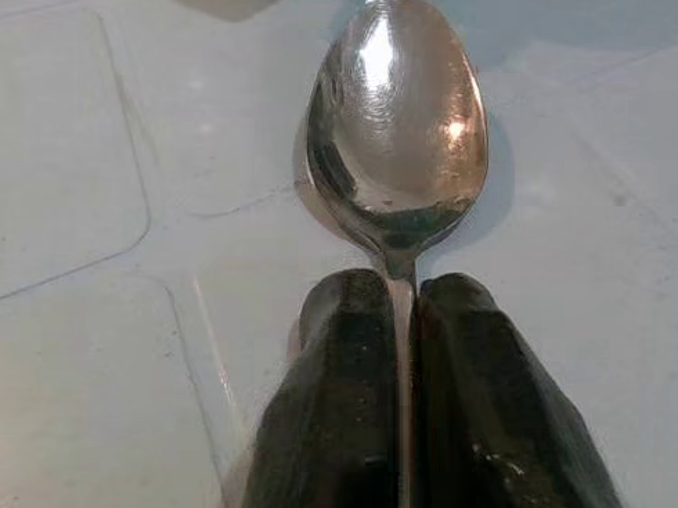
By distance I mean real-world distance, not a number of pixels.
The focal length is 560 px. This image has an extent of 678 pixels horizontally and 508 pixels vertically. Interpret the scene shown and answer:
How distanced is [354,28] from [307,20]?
0.148 ft

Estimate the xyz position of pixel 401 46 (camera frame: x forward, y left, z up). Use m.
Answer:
(0.125, -0.014, 0.046)

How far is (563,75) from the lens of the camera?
158 mm

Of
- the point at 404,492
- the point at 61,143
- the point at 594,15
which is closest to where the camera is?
the point at 404,492

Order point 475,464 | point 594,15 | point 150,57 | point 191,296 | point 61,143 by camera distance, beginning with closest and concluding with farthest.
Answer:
point 475,464
point 191,296
point 61,143
point 150,57
point 594,15

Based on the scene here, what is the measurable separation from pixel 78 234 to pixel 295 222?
44mm

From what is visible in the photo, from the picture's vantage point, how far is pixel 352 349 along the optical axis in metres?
0.08

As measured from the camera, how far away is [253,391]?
3.70 inches

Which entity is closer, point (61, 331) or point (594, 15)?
point (61, 331)

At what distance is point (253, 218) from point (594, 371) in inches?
2.83

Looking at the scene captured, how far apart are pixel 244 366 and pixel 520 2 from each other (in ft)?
0.50

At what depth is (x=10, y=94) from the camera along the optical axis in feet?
0.46

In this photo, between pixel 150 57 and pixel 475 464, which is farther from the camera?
pixel 150 57

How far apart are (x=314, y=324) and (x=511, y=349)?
1.34 inches

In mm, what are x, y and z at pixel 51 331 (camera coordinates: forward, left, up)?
(99, 51, -14)

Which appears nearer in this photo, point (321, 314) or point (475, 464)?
point (475, 464)

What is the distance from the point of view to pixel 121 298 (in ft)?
0.34

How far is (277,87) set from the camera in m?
0.14

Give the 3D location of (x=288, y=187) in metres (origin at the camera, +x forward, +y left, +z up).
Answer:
(0.122, 0.011, 0.014)

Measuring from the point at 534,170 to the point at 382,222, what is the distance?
3.8cm

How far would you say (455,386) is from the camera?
0.224 feet

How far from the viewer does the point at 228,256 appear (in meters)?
0.11

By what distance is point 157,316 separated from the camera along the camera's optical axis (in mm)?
102
